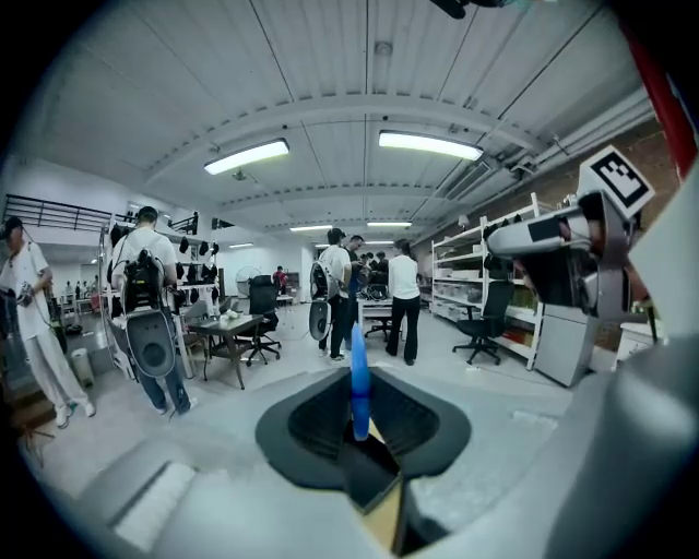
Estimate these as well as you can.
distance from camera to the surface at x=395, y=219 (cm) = 445
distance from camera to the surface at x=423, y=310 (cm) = 449
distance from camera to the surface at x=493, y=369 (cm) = 139
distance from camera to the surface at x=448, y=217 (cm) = 375
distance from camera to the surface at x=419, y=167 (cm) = 220
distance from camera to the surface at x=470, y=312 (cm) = 197
